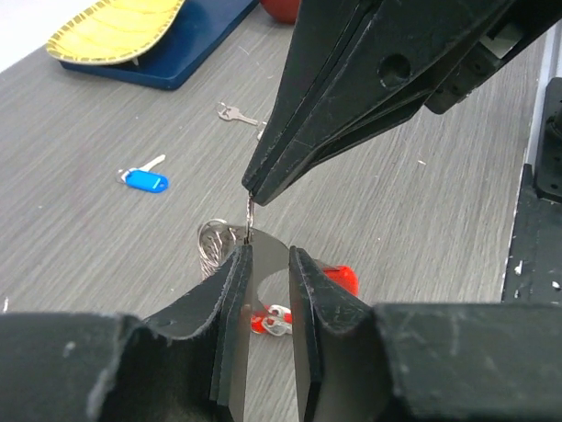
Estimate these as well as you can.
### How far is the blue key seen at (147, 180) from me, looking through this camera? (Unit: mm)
381 millimetres

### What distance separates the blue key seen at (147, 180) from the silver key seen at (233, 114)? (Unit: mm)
135 millimetres

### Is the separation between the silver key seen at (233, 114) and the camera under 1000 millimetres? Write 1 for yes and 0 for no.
1

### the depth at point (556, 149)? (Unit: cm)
37.3 centimetres

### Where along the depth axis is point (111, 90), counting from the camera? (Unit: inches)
19.1 inches

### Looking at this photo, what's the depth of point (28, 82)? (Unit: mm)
507 millimetres

